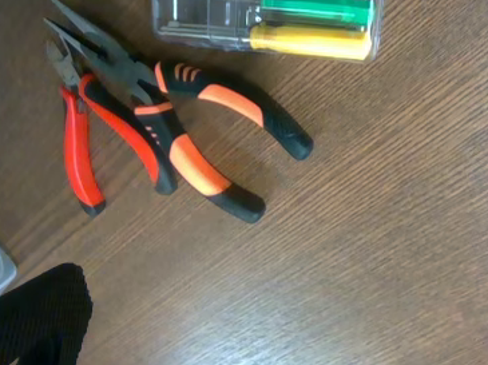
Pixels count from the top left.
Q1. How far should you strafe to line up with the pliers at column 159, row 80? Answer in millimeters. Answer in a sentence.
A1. The arm's lateral step to align the jaws with the pliers at column 159, row 80 is 72 mm to the left.

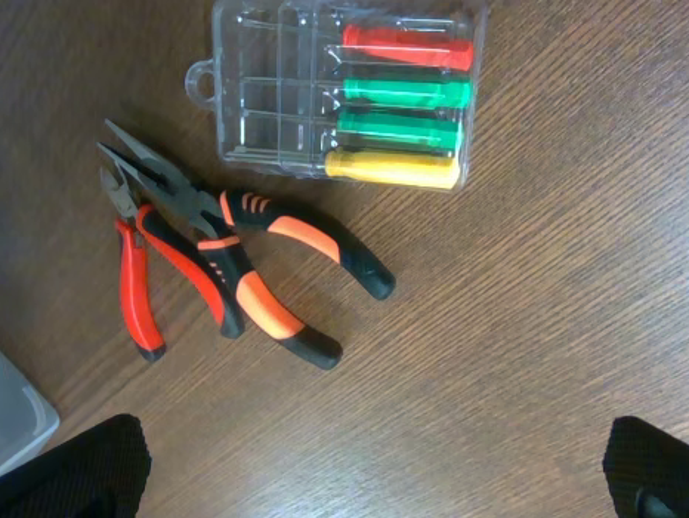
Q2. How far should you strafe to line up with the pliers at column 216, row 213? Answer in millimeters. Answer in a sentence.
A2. The arm's lateral step to align the jaws with the pliers at column 216, row 213 is 77 mm to the left.

